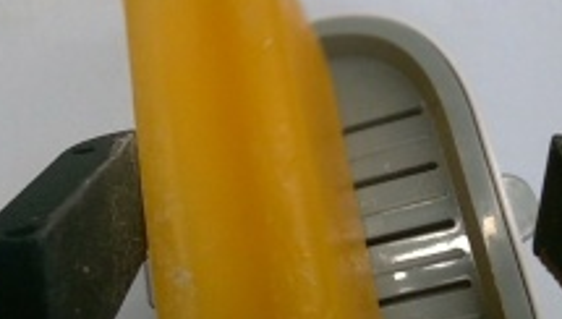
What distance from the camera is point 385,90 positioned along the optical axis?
6.54 inches

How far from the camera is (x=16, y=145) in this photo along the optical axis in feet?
0.610

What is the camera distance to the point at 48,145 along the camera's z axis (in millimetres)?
187

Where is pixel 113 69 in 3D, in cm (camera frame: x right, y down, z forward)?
(-5.7, -3.1, 19.9)

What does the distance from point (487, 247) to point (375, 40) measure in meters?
0.066

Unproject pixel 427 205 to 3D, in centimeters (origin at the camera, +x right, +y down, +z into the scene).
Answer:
(4.1, 1.3, 15.5)

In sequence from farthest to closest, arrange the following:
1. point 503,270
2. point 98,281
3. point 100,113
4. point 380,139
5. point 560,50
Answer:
1. point 560,50
2. point 100,113
3. point 380,139
4. point 503,270
5. point 98,281

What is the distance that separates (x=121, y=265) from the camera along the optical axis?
0.097 metres

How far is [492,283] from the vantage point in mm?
142

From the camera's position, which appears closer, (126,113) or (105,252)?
(105,252)

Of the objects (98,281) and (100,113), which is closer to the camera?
(98,281)

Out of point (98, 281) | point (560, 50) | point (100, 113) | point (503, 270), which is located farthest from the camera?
point (560, 50)

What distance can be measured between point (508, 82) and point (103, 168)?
6.87 inches

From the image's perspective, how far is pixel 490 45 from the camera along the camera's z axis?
0.223 meters

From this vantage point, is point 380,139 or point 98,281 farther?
point 380,139

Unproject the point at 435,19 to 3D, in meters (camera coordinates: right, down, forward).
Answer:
(0.061, -0.055, 0.223)

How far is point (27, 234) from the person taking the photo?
0.073 meters

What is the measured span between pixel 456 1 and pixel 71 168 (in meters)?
0.183

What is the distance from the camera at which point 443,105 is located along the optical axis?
15.6 cm

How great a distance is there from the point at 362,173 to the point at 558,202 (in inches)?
2.64

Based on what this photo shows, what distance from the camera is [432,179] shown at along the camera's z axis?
0.157 m

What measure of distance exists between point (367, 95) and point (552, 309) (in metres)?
0.101

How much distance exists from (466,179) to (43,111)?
136 mm
